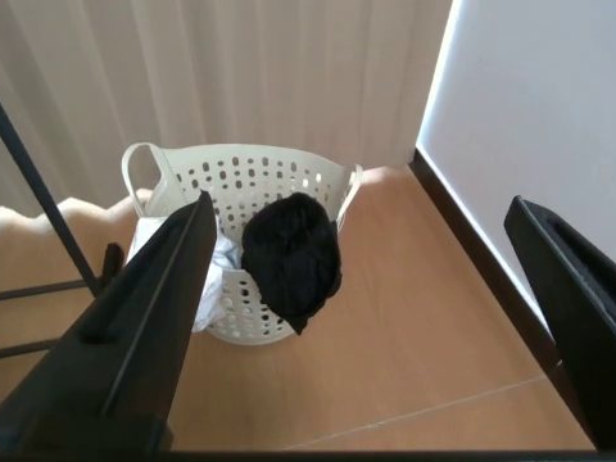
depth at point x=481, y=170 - 107.6 centimeters
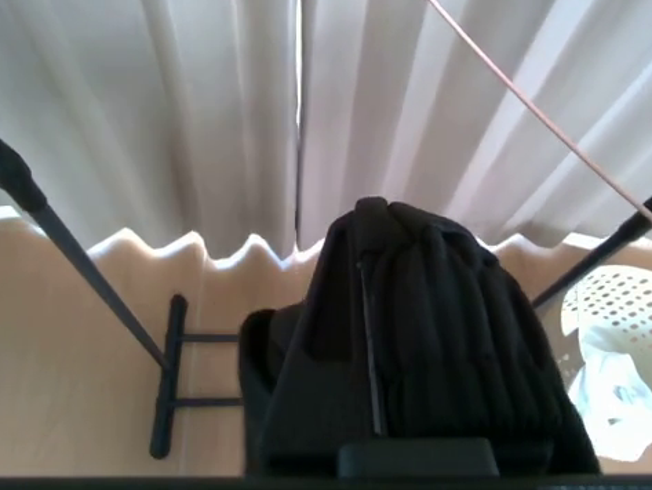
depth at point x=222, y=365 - 120.5 centimeters
